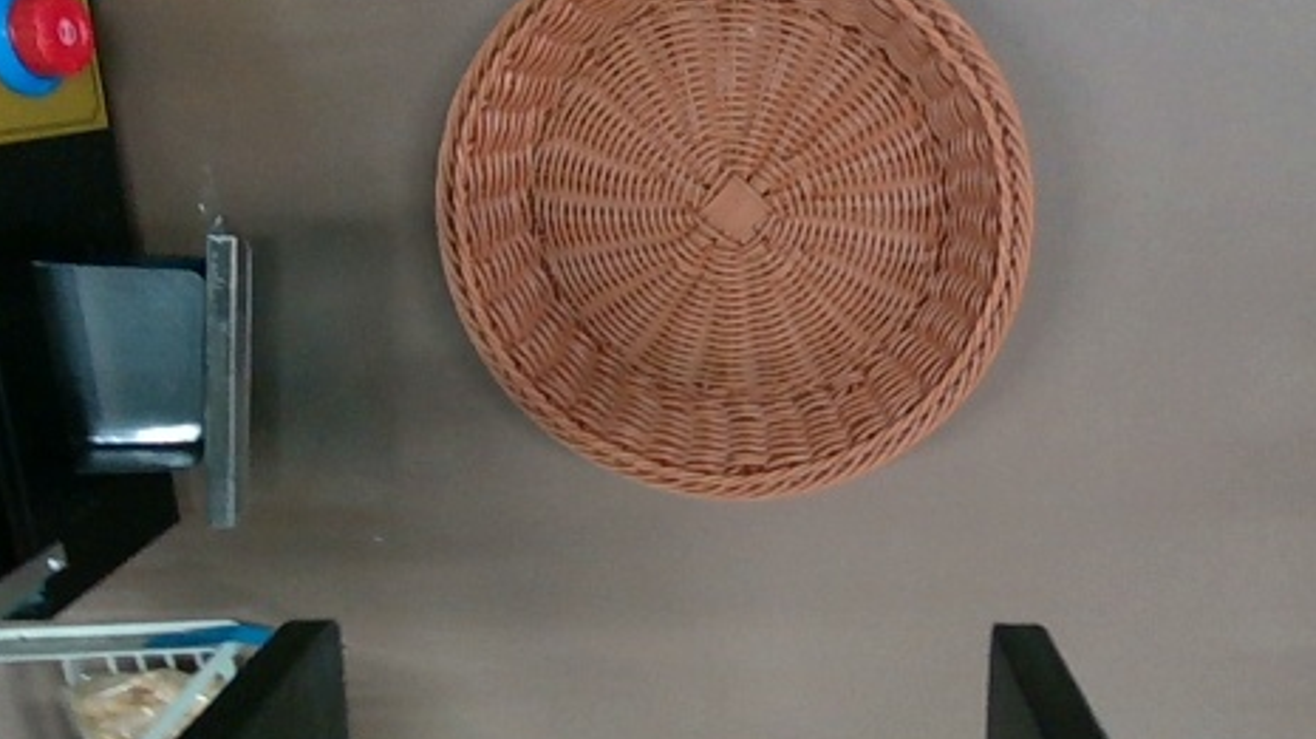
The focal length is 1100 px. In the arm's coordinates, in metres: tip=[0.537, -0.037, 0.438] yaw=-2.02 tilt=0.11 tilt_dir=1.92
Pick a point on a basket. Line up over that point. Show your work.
Basket: pixel (737, 202)
Spot straight below the gripper: (792, 192)
Gap right in the image ≈ -0.029 m
Gap up in the image ≈ -0.005 m
Image right, in the arm's axes = (cos(yaw), sin(yaw)) = (cos(-2.02), sin(-2.02)) = (-0.434, -0.901)
Image up, in the arm's axes = (-sin(yaw), cos(yaw)) = (0.901, -0.434)
Move = gap right · image right + gap up · image up = -0.029 · (-0.434, -0.901) + (-0.005) · (0.901, -0.434) = (0.008, 0.028) m
Goal = tip + move = (0.537, -0.037) + (0.008, 0.028) = (0.545, -0.009) m
Length of the move = √(0.008² + 0.028²) = 0.029 m
Already lined up (within 0.02 m)? 0.029 ≥ 0.02, so no
